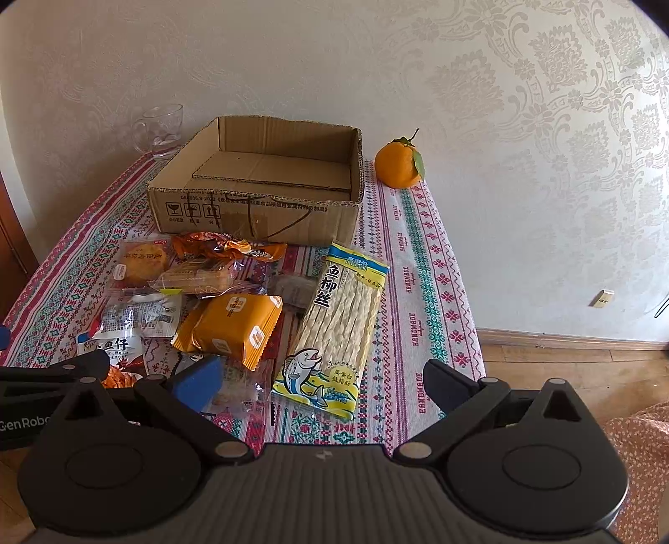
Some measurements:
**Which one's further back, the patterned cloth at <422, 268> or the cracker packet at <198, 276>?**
the patterned cloth

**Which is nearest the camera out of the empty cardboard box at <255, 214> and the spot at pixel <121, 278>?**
the spot at pixel <121, 278>

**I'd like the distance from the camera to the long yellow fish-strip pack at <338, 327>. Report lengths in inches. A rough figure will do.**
11 in

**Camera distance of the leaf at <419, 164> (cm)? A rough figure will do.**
47 cm

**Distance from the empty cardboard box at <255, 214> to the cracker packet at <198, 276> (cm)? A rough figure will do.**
11 cm

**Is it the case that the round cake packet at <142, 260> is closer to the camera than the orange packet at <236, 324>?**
no

